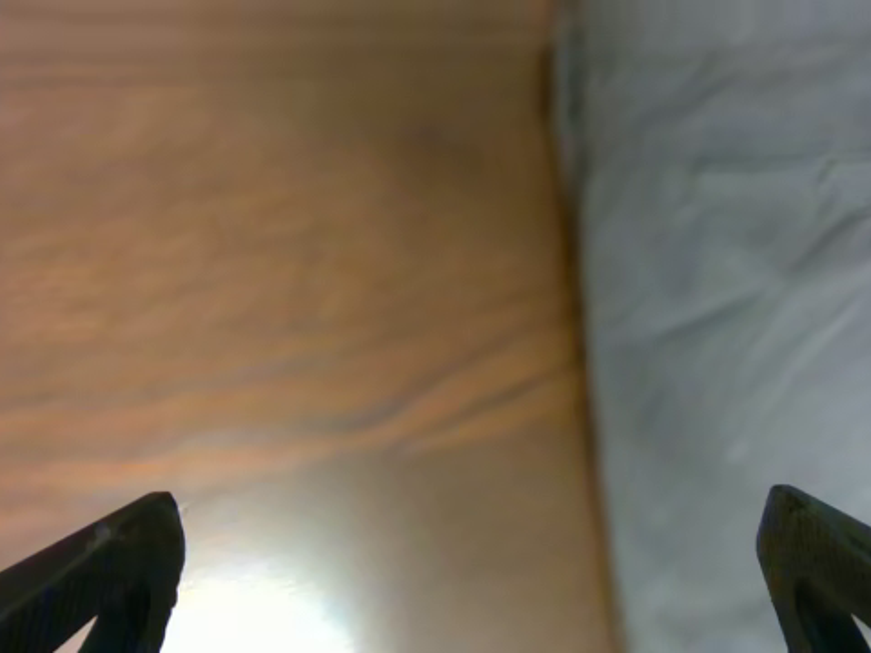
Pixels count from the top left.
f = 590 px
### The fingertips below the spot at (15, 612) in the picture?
No.

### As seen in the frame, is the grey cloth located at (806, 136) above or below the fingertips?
In the frame, the grey cloth located at (806, 136) is above the fingertips.

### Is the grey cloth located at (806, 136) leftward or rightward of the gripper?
From what I can see, right.

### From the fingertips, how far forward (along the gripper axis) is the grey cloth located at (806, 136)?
It's 21.7 cm.

